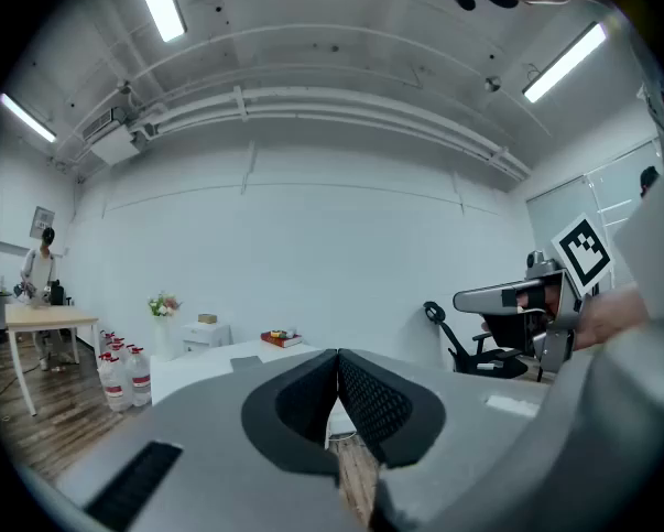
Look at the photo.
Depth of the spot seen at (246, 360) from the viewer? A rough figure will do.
0.8 m

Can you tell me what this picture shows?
A wide fisheye view over a gripper's dark jaws shows a white-walled room with tables, flowers, large bottles on a wooden floor, an office chair, a figure standing at the left, and someone's hand holding another device at the right.

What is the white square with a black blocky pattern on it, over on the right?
A fiducial marker tag

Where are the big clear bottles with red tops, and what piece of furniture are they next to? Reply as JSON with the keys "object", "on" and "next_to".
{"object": "clear bottles with red tops", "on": "wooden floor", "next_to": "table"}

